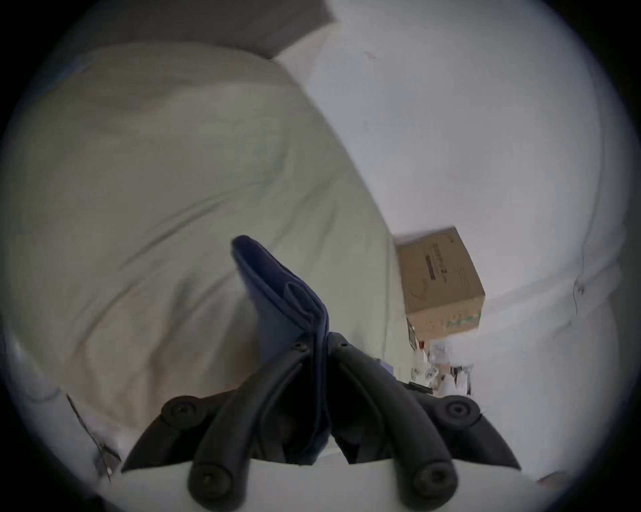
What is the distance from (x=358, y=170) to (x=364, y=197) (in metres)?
0.218

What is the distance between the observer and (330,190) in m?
0.554

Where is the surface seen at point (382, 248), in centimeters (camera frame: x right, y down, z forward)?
(30.6, -4.2, 91.3)

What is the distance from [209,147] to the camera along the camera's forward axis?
0.219 metres

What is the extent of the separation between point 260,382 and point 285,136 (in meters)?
0.510

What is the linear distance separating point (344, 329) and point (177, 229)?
1.154 ft

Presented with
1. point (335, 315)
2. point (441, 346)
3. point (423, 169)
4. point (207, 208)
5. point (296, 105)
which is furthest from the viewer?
point (441, 346)

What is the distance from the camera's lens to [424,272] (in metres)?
1.122

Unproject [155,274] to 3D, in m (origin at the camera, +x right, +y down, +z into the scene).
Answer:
(-0.156, 0.017, 0.135)

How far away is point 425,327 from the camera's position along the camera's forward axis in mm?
1076

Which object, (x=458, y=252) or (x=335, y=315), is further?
(x=458, y=252)

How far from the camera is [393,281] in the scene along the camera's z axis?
36.70 inches

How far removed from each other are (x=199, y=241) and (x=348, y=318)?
1.119 feet

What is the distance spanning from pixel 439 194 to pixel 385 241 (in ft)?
1.681

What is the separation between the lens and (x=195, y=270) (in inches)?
6.81

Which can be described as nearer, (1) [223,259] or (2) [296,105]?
(1) [223,259]

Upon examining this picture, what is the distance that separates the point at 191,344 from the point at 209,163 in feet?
0.750

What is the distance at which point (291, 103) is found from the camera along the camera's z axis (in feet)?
1.772

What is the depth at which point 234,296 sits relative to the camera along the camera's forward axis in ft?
0.673

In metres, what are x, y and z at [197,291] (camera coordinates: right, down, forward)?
(-0.128, 0.036, 0.168)

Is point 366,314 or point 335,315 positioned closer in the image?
point 335,315

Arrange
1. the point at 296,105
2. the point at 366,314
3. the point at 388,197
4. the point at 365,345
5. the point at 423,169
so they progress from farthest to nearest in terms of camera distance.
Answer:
the point at 388,197 → the point at 423,169 → the point at 296,105 → the point at 366,314 → the point at 365,345

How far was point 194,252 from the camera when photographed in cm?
17.7
